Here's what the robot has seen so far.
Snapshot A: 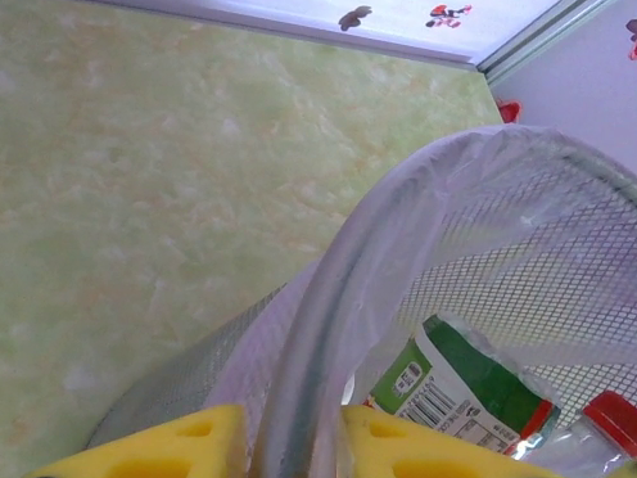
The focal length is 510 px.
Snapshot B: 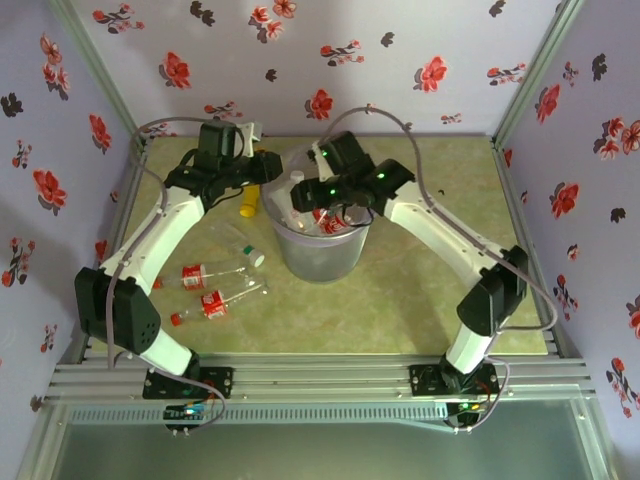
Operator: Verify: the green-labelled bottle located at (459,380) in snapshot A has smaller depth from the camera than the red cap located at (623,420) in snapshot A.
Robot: yes
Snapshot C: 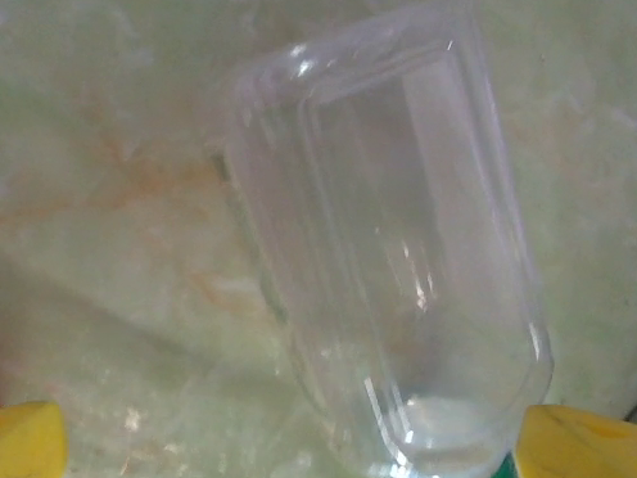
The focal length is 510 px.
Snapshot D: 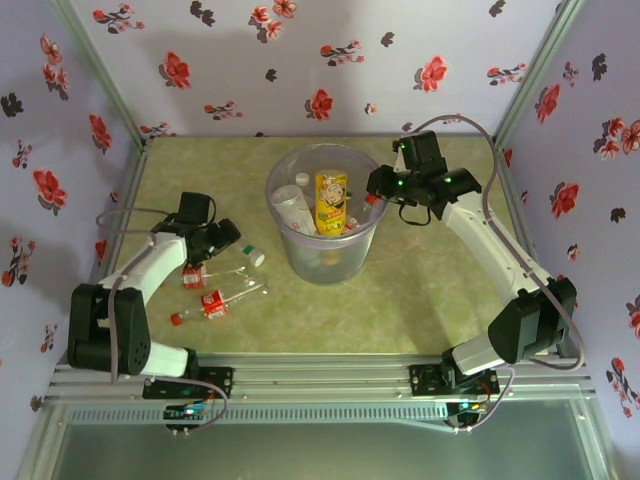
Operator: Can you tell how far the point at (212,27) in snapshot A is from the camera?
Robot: Its depth is about 48.8 cm.
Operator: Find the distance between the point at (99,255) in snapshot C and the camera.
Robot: 13.5 cm.
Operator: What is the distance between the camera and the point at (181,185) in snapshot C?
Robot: About 14.1 cm.
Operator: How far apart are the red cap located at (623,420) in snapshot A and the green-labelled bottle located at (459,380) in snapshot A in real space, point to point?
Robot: About 8.8 cm, straight-line.
